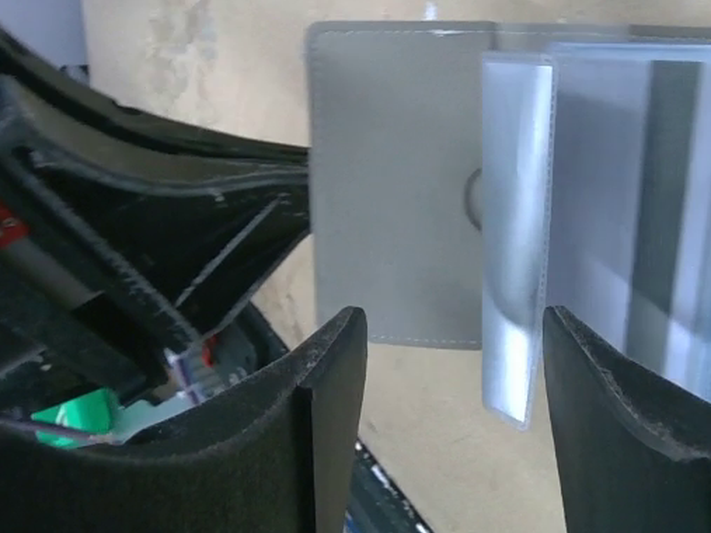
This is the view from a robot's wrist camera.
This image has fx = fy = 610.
**Please tell me the depth of the spot at (324,138) as seen from the camera.
a: 0.192 m
b: 0.405 m**
a: 0.192 m

**Estimate the distance between the camera and the spot at (449,354).
a: 0.064 m
b: 0.032 m
c: 0.127 m
d: 0.253 m**
d: 0.253 m

**Estimate the camera's range to the spot at (664,474).
a: 0.118 m
b: 0.028 m
c: 0.057 m**
c: 0.057 m

**Guess how far the spot at (359,511) is from the lens.
a: 0.353 m
b: 0.197 m**
a: 0.353 m

**Find the distance between the spot at (324,138) and the spot at (359,511).
a: 0.375 m
b: 0.241 m**
b: 0.241 m

**For the spot at (261,46) and the spot at (456,460), how much farther from the camera is the first?
a: 0.045 m
b: 0.031 m
c: 0.022 m**
a: 0.045 m

